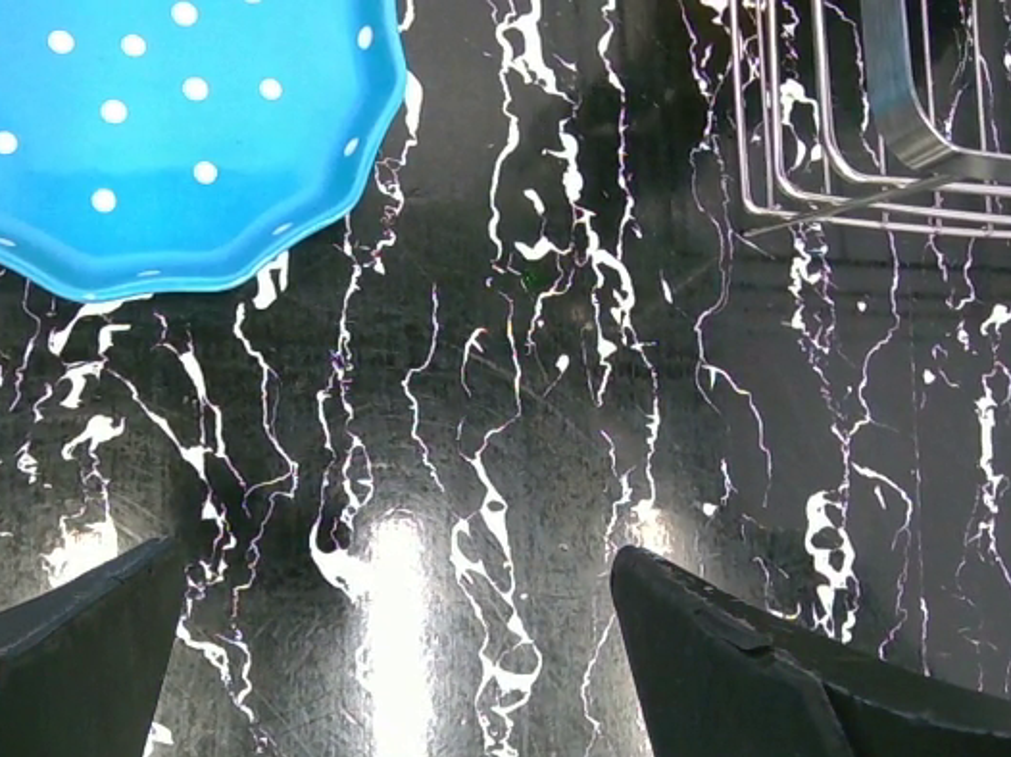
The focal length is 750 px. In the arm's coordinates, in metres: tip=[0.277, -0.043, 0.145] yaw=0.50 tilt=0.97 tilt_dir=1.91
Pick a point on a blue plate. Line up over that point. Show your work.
Blue plate: pixel (118, 148)
Going straight down, the gripper lands at: (316, 550)
Gap right in the image ≈ -0.075 m
Gap up in the image ≈ 0.139 m
Image right, in the arm's axes = (cos(yaw), sin(yaw)) = (cos(0.50), sin(0.50)) = (0.878, 0.479)
Image up, in the arm's axes = (-sin(yaw), cos(yaw)) = (-0.479, 0.878)
Move = gap right × image right + gap up × image up = -0.075 × (0.878, 0.479) + 0.139 × (-0.479, 0.878) = (-0.132, 0.086) m
Goal = tip + move = (0.277, -0.043) + (-0.132, 0.086) = (0.145, 0.043) m
Length of the move = √((-0.132)² + 0.086²) = 0.158 m
Lined up before the move (within 0.02 m)? 0.158 ≥ 0.02, so no
